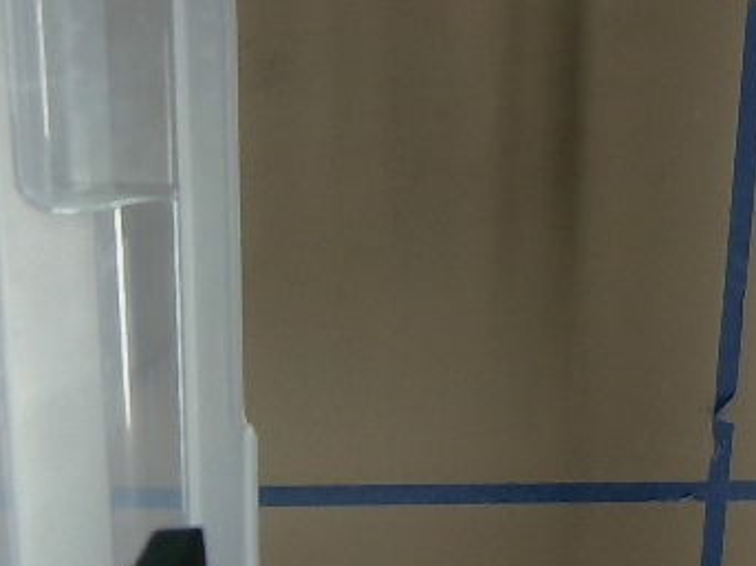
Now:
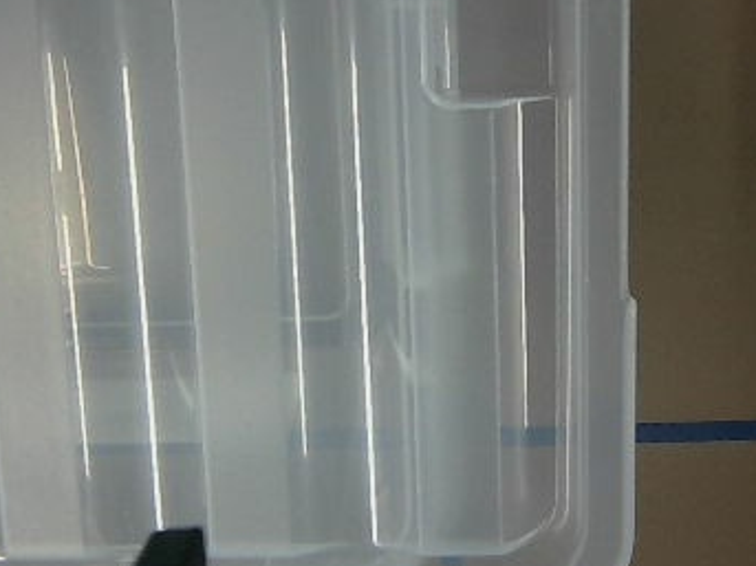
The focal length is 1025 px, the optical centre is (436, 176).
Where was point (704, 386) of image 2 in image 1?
[459, 447]
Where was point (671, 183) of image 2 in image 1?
[427, 239]
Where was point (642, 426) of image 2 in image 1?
[395, 486]
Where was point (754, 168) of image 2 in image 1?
[514, 226]
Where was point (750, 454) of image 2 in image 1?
[506, 517]
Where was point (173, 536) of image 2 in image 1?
on the gripper
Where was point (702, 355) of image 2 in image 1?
[457, 416]
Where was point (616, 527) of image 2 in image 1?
out of view
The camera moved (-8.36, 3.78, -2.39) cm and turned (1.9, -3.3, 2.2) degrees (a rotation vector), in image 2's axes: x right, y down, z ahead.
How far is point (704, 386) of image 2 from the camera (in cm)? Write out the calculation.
In image 1: (459, 447)
Lens distortion: small
Without the rotation = (459, 447) rotated by (-1.9, 3.3, -2.2) degrees = (530, 482)
Parallax in x = 530 - 704 = -174 px
Pixels from centre = 530 - 436 = 94 px
Depth = (focal length * move right - pixels from centre * move ahead) / parallax = (1025 * (-8.36) - 94 * (-2.39)) / (-174) = (-8569 - (-224.66)) / (-174) = -8344.34 / (-174) = 48.0 cm
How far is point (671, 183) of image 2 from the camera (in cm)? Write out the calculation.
In image 1: (427, 239)
Lens distortion: small
Without the rotation = (427, 239) rotated by (-1.9, 3.3, -2.2) degrees = (489, 272)
Parallax in x = 489 - 671 = -182 px
Pixels from centre = 489 - 436 = 53 px
Depth = (focal length * move right - pixels from centre * move ahead) / parallax = (1025 * (-8.36) - 53 * (-2.39)) / (-182) = (-8569 - (-126.67)) / (-182) = -8442.33 / (-182) = 46.4 cm
